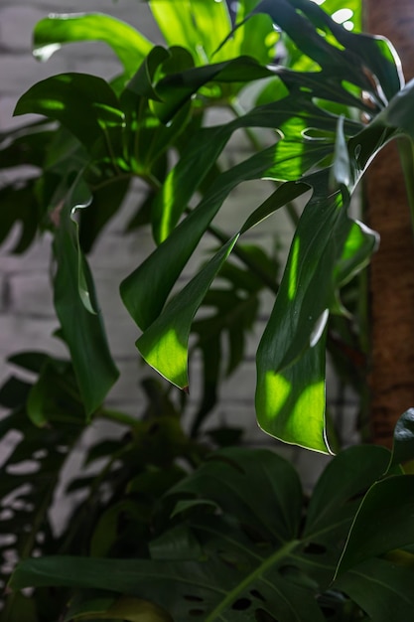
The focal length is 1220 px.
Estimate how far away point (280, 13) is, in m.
1.407
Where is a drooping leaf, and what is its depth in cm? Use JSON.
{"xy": [79, 307], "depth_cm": 133.4}
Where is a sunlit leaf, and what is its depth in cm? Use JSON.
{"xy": [90, 32], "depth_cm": 168.1}
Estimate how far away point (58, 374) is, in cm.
174.3
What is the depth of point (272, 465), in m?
1.516
